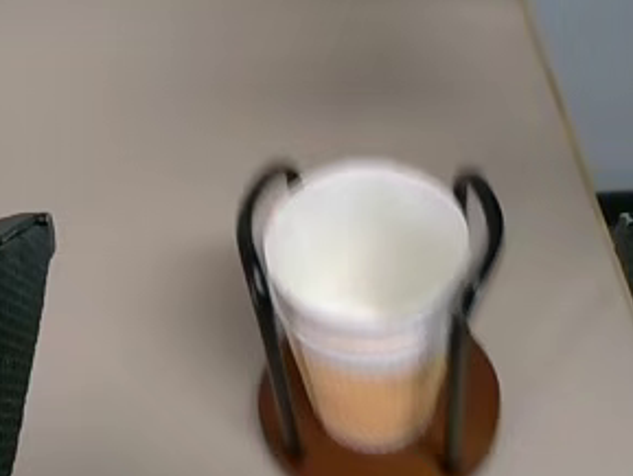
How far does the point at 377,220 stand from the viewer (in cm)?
31.2

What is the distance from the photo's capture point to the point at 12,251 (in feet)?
0.287

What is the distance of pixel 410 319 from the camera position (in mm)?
293

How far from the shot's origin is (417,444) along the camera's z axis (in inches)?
14.40

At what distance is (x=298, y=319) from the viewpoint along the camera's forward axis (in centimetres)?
29.9

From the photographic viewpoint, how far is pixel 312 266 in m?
0.303

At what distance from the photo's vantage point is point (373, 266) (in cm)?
30.6

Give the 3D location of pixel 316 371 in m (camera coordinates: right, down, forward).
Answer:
(-0.001, 0.048, 0.318)

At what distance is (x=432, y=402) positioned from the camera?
35.4 cm

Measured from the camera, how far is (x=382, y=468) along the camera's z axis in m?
0.361
